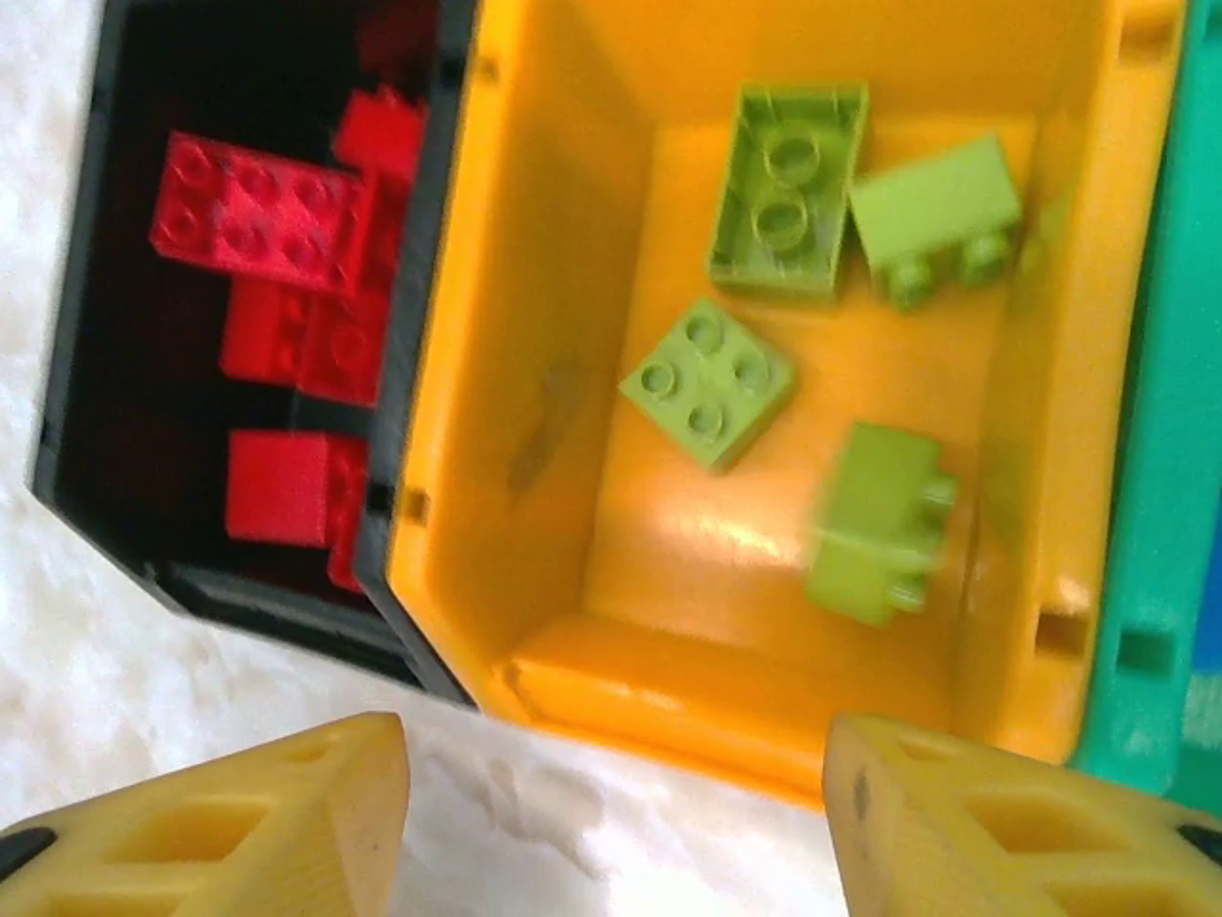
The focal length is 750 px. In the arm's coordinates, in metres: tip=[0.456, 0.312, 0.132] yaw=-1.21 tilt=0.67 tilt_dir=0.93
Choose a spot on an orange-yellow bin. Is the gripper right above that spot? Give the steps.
Orange-yellow bin: pixel (520, 392)
Where the gripper would land: (781, 638)
Gap right in the picture ≈ -0.047 m
Gap up in the picture ≈ 0.059 m
Picture right, in the arm's axes = (cos(yaw), sin(yaw)) = (cos(-1.21), sin(-1.21)) = (0.353, -0.936)
Picture up, in the arm's axes = (-sin(yaw), cos(yaw)) = (0.936, 0.353)
Move = gap right * picture right + gap up * picture up = -0.047 * (0.353, -0.936) + 0.059 * (0.936, 0.353) = (0.039, 0.065) m
New position = tip + move = (0.456, 0.312) + (0.039, 0.065) = (0.495, 0.377) m
Distance to move = sqrt(0.039^2 + 0.065^2) = 0.076 m
Lined up (within 0.02 m)? 0.076 >= 0.02, so no
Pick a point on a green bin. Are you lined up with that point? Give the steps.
Green bin: pixel (1144, 478)
Where the gripper would land: (781, 638)
Gap right in the picture ≈ 0.065 m
Gap up in the picture ≈ 0.034 m
Picture right, in the arm's axes = (cos(yaw), sin(yaw)) = (cos(-1.21), sin(-1.21)) = (0.353, -0.936)
Picture up, in the arm's axes = (-sin(yaw), cos(yaw)) = (0.936, 0.353)
Move = gap right * picture right + gap up * picture up = 0.065 * (0.353, -0.936) + 0.034 * (0.936, 0.353) = (0.055, -0.049) m
New position = tip + move = (0.456, 0.312) + (0.055, -0.049) = (0.511, 0.263) m
Distance to move = sqrt(0.055^2 + (-0.049)^2) = 0.074 m
Lined up (within 0.02 m)? 0.074 >= 0.02, so no
